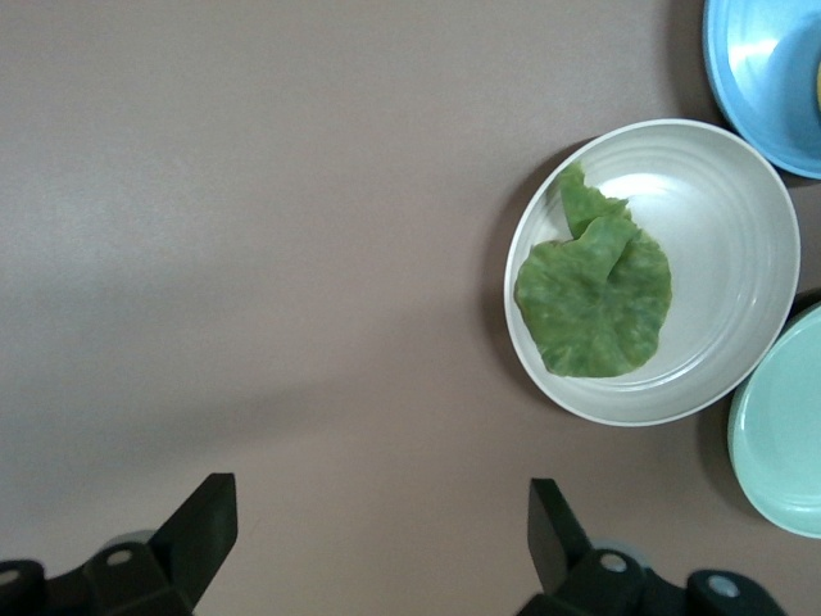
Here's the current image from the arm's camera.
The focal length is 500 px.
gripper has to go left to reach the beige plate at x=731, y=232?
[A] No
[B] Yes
[A]

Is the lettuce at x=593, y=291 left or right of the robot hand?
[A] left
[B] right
[B]

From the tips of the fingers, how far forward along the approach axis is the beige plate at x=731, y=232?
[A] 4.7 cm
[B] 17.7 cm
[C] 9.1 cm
[B]

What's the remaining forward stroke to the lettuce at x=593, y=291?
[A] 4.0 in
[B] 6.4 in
[B]

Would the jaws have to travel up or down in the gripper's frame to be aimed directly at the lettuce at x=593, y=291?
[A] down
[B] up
[B]

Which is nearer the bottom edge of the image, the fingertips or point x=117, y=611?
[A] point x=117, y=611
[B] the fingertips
[A]

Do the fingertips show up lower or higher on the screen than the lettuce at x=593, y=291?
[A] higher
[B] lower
[B]

